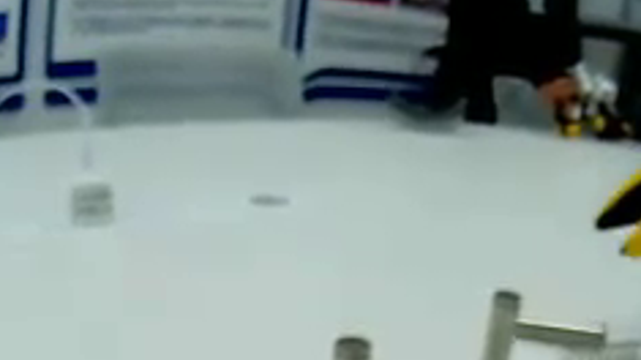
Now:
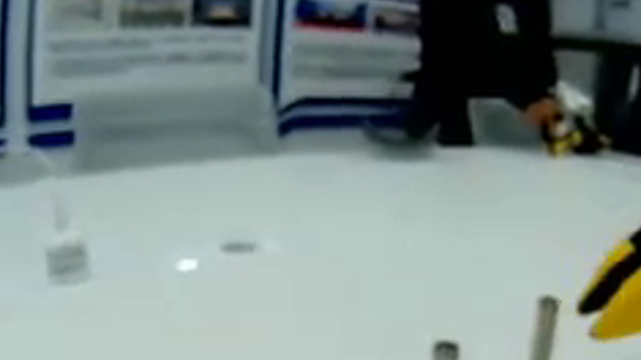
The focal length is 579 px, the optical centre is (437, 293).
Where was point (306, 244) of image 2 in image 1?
[336, 202]
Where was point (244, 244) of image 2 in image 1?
[273, 197]
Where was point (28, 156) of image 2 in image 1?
[46, 110]
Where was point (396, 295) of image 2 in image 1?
[432, 255]
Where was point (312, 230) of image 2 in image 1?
[341, 190]
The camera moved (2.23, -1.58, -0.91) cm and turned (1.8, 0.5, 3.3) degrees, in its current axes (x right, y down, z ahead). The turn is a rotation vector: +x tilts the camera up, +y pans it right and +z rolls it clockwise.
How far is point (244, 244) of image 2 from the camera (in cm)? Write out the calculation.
In image 1: (273, 197)
Lens distortion: too large to triangulate
Estimated depth ≈ 53.8 cm
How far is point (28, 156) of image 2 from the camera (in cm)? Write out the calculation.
In image 1: (46, 110)
Lens distortion: too large to triangulate
Estimated depth ≈ 160.2 cm
